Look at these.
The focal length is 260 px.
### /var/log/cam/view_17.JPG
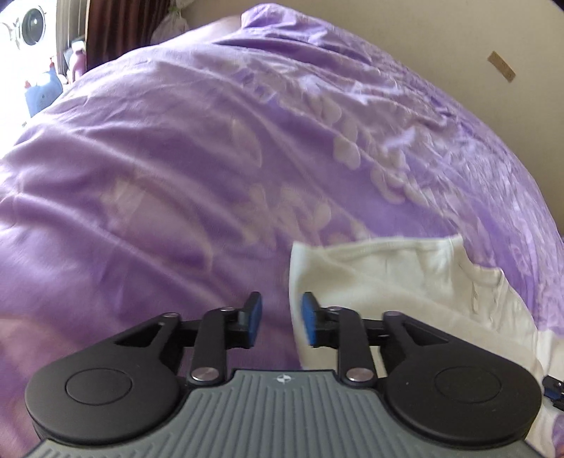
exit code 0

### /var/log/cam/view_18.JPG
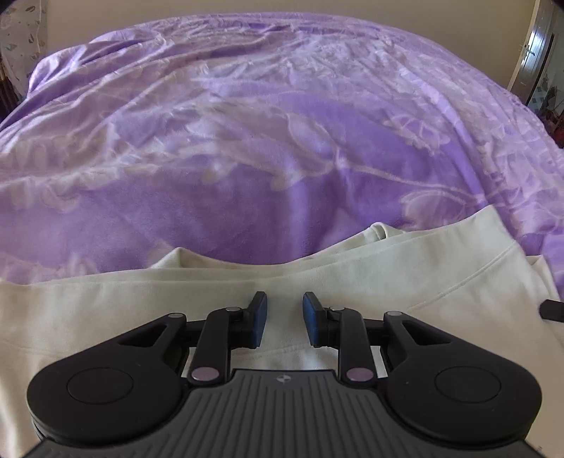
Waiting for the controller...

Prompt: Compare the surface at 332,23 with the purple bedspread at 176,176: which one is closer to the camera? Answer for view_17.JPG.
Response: the purple bedspread at 176,176

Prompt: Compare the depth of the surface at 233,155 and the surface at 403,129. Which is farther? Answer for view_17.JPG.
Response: the surface at 403,129

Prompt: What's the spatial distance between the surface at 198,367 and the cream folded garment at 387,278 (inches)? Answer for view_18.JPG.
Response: 5.2in

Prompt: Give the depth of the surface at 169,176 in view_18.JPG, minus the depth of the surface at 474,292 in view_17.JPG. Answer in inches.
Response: -3.6in

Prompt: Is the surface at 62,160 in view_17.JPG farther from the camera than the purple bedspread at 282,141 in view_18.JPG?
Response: nope

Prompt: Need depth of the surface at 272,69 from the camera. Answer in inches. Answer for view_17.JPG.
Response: 10.5in

